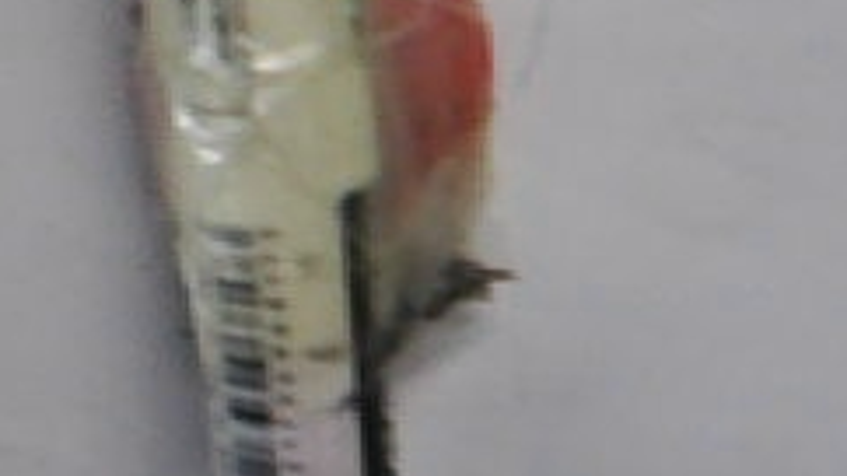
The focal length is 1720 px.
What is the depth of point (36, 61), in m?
0.145
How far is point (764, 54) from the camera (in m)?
0.157
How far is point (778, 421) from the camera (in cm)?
16.5
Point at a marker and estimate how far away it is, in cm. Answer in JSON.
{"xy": [271, 155], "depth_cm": 12.6}
